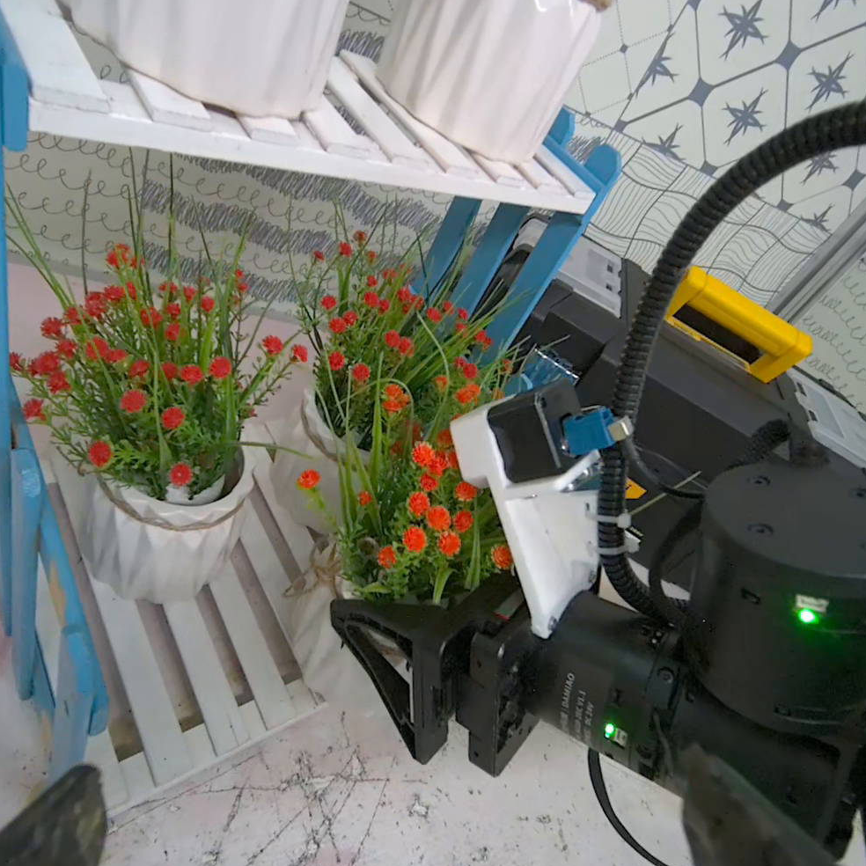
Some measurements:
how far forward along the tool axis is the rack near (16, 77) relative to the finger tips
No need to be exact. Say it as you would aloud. eleven centimetres
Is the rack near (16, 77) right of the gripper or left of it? left
